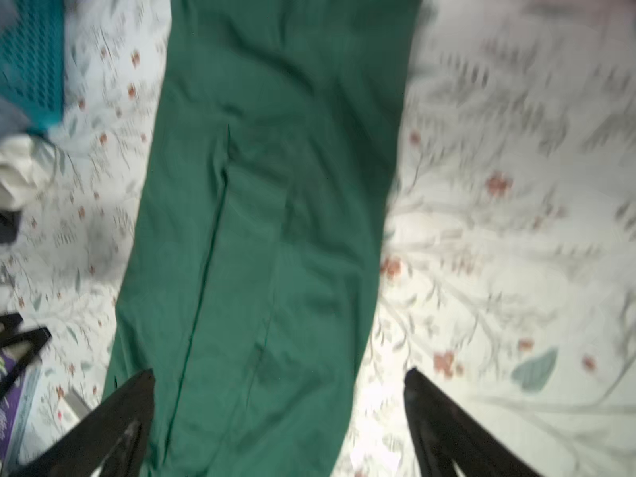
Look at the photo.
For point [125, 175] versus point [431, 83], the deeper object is point [125, 175].
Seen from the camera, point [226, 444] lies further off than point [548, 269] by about 2 in.
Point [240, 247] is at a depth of 10 in.
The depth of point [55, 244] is 14 in.
